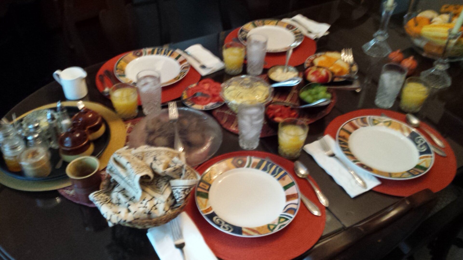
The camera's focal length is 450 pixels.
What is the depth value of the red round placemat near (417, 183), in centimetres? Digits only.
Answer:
116.4
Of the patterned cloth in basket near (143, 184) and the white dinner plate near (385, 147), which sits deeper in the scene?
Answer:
white dinner plate
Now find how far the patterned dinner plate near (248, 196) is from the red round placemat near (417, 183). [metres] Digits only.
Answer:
0.449
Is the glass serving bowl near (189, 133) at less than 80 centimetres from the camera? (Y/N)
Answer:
N
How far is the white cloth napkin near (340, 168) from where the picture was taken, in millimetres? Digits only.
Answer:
1198
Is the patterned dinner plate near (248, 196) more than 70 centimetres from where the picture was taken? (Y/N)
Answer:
Y
